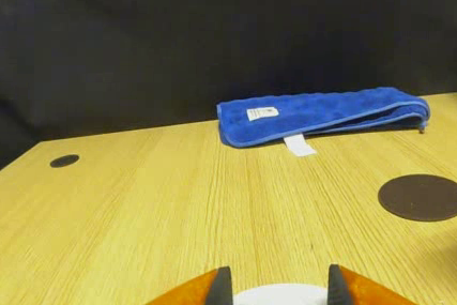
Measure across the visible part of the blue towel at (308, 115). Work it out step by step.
Actual size ≈ 34.2 cm
Edges: (218, 125), (426, 104)
Size in pixels = √((426 - 218)² + (125 - 104)²) = 209 px
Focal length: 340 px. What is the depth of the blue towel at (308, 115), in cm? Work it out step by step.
Depth = focal length × actual size / size in pixels = 340 × 34.2 / 209 = 55.6 cm
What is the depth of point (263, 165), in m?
0.458
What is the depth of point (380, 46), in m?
0.573
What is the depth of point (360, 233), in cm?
28.4
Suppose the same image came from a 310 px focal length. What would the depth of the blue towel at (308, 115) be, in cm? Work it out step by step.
Depth = focal length × actual size / size in pixels = 310 × 34.2 / 209 = 50.7 cm
